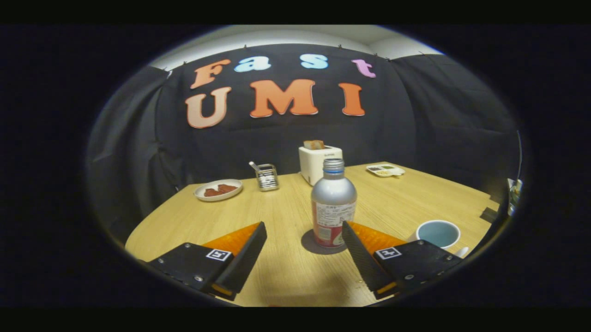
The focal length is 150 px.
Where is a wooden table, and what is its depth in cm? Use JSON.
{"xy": [277, 212], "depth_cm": 36.2}
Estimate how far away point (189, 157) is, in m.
0.652
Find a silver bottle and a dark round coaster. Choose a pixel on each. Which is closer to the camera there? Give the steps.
Silver bottle: at (333, 202), depth ≈ 19.2 cm
Dark round coaster: at (310, 243), depth ≈ 23.9 cm
Depths: 19.2 < 23.9
Closer to the camera: silver bottle
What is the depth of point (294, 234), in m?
0.271
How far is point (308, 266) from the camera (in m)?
0.187
